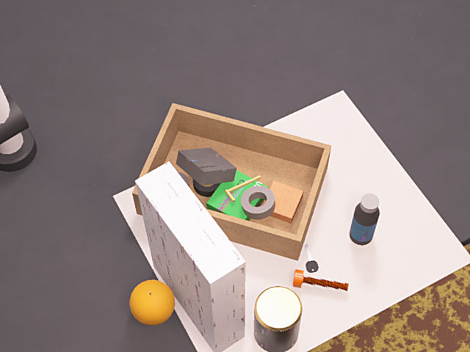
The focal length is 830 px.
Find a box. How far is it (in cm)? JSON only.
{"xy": [205, 166], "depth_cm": 143.6}
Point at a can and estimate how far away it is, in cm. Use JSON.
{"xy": [277, 319], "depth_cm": 126.0}
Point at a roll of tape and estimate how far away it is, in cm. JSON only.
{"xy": [257, 194], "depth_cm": 144.7}
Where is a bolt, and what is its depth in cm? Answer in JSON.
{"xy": [316, 281], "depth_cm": 139.0}
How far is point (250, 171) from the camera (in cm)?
152.2
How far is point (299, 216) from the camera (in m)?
1.47
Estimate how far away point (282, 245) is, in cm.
140.0
